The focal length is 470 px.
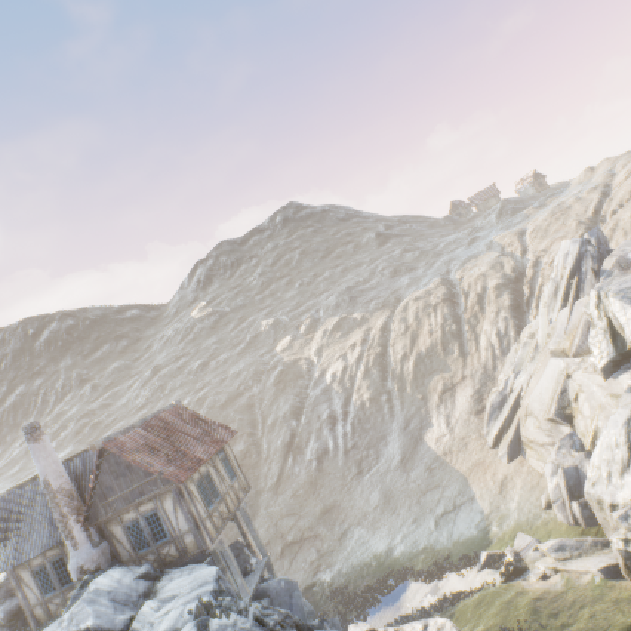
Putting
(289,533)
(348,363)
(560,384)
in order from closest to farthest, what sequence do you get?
(560,384), (289,533), (348,363)

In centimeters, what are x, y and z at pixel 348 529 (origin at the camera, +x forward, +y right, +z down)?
(3718, 270, 1621)

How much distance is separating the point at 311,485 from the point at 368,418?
26.7 ft

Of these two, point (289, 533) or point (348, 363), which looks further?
point (348, 363)

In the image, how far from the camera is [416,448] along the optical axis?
40491 millimetres

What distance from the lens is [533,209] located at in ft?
227

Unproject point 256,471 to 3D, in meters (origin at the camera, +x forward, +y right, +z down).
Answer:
(49.18, -5.66, 15.55)

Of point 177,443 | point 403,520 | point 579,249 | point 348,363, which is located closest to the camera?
point 177,443

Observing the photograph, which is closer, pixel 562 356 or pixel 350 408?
pixel 562 356

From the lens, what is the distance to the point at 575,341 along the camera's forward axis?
29.6 m

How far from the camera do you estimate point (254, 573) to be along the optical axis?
24.0 meters

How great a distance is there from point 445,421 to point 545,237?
86.0 feet

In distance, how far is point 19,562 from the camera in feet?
72.2

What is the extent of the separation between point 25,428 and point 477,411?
103 feet

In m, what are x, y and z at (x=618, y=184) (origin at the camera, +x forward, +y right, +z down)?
(50.54, 34.24, -14.80)

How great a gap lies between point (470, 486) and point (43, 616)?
25010 millimetres

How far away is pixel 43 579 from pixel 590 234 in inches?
1434

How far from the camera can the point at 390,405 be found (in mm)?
47125

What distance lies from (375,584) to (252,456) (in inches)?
941

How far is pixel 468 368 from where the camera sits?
1735 inches

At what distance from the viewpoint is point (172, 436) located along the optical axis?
78.6ft

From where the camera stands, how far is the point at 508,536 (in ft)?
88.0

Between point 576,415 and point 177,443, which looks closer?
point 177,443
